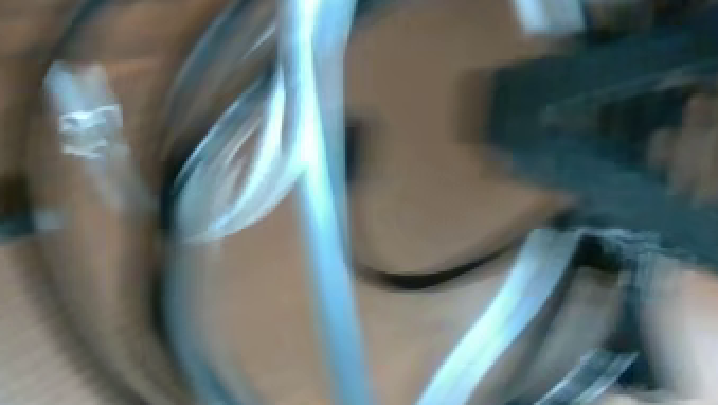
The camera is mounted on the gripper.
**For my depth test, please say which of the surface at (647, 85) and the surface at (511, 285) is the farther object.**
The surface at (511, 285).

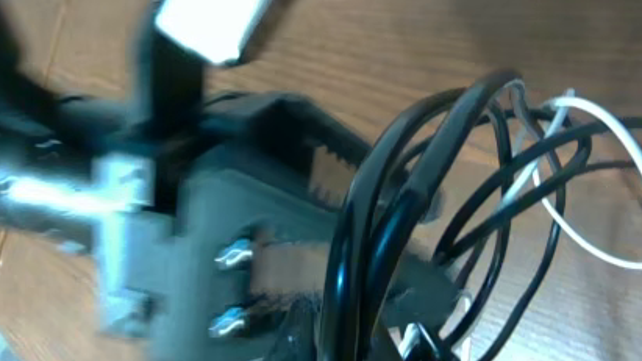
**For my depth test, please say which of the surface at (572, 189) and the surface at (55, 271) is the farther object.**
The surface at (55, 271).

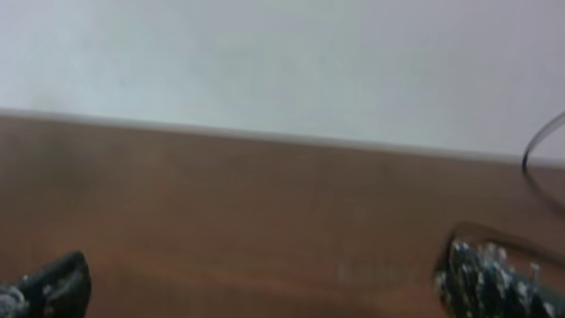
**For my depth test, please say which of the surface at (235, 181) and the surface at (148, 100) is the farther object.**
The surface at (148, 100).

